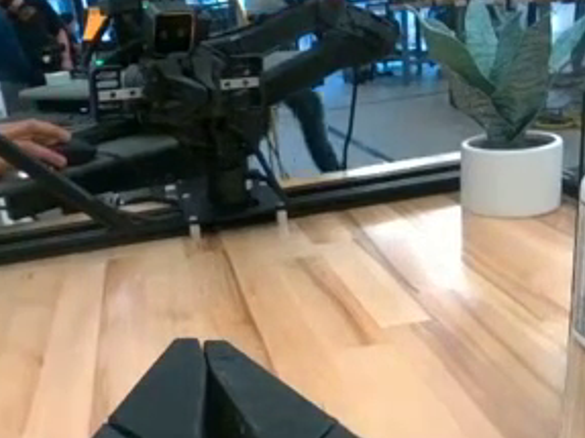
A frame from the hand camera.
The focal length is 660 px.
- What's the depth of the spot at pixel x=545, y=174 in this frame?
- 30.0 inches from the camera.
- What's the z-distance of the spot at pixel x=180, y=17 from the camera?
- It's roughly 26.3 inches from the lens.
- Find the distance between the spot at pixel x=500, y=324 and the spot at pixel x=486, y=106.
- Looks like 11.5 inches.
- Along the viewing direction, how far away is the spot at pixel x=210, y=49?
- Roughly 28.3 inches from the viewpoint.
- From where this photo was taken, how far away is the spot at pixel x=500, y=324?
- I'd estimate 21.4 inches.
